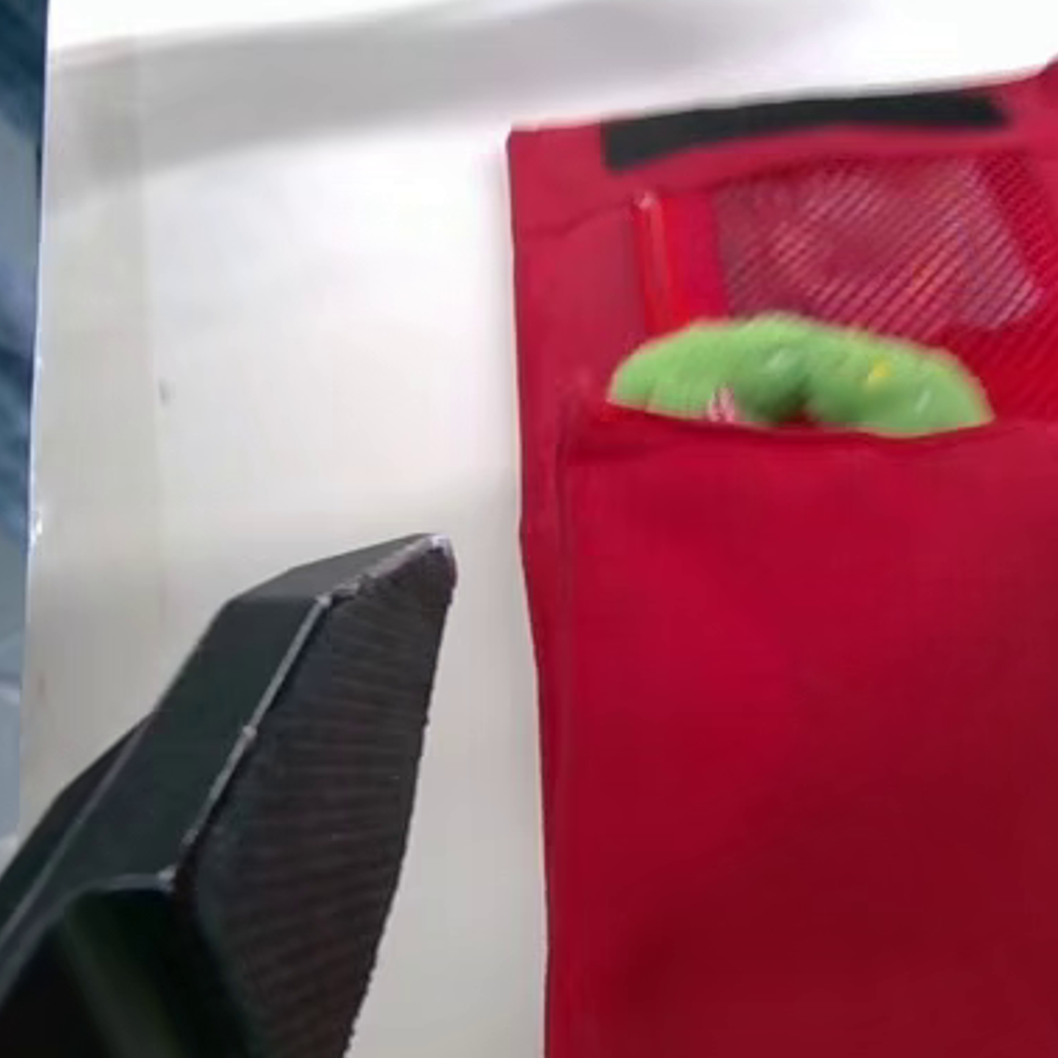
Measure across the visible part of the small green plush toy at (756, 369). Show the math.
True size ≈ 7.6 cm
Edge pixels: (629, 360), (977, 385)
Apparent size = √((977 - 629)² + (385 - 360)²) = 349 px
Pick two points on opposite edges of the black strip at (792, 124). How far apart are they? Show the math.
True size ≈ 12.0 cm
Edge pixels: (603, 145), (994, 103)
Apparent size = √((994 - 603)² + (145 - 103)²) = 393 px
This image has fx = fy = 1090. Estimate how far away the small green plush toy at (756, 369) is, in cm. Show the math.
Distance = focal length × true size / apparent size = 1090 × 7.6 / 349 = 23.7 cm
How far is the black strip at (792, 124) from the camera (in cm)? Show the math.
Distance = focal length × true size / apparent size = 1090 × 12.0 / 393 = 33.3 cm
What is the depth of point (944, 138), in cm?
31.6
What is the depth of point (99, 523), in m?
0.250
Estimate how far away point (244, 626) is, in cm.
7.3
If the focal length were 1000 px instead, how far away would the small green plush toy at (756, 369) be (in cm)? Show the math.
Distance = focal length × true size / apparent size = 1000 × 7.6 / 349 = 21.8 cm
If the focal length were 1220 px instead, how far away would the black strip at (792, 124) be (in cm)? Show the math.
Distance = focal length × true size / apparent size = 1220 × 12.0 / 393 = 37.3 cm
